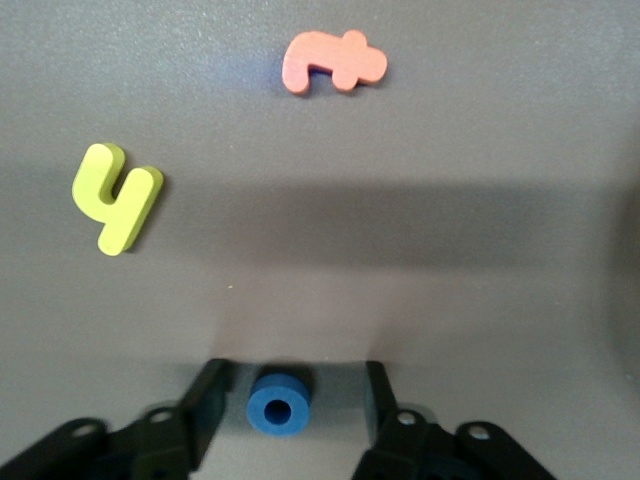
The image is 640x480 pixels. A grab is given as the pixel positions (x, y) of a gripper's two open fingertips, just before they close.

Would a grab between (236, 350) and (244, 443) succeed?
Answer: No

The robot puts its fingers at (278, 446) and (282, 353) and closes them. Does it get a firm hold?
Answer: Yes

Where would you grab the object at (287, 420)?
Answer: [[221, 391], [337, 411]]

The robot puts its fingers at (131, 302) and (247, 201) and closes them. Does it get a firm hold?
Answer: No

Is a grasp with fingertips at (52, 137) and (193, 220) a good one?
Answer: Yes

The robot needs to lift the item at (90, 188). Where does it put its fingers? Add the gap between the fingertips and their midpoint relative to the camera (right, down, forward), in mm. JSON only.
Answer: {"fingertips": [[52, 164], [176, 232]], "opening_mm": 47, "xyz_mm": [-72, -15, 133]}

